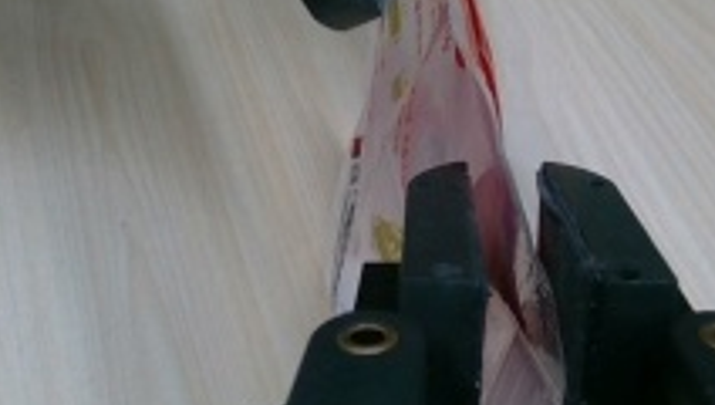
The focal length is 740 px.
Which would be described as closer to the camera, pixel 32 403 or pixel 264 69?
pixel 32 403

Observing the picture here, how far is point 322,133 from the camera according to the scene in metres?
0.32

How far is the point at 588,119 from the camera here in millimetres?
326

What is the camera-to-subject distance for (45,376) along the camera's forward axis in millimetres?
282

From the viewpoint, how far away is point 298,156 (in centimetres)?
31.9

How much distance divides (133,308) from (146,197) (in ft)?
0.15

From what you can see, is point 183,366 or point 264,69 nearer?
point 183,366

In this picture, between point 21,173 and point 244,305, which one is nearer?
point 244,305

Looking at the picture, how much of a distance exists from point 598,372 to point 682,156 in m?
0.27

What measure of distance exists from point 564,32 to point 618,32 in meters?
0.03

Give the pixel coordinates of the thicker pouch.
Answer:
(436,79)

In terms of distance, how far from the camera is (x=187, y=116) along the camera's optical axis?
0.33m

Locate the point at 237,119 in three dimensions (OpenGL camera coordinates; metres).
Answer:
(-0.051, 0.036, -0.326)

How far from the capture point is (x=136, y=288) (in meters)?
0.29

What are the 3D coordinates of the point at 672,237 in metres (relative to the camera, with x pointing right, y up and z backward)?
(0.135, -0.015, -0.302)

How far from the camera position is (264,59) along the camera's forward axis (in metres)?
0.34

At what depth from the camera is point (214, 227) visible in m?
0.30

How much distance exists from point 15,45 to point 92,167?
74 mm
